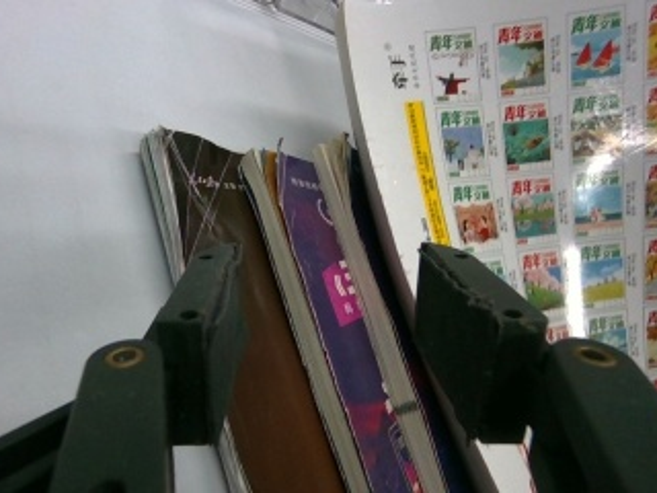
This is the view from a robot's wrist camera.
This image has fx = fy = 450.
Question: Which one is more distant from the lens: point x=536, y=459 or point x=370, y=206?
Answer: The more distant is point x=370, y=206.

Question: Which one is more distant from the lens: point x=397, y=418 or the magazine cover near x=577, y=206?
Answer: The more distant is the magazine cover near x=577, y=206.

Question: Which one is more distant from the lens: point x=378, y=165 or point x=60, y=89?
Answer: The more distant is point x=378, y=165.

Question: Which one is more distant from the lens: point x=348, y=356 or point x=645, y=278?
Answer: The more distant is point x=645, y=278.

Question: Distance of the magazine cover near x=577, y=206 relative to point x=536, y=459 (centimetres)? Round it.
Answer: The distance is about 20 centimeters.

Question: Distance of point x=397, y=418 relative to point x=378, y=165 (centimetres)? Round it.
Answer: Roughly 12 centimeters in a straight line.

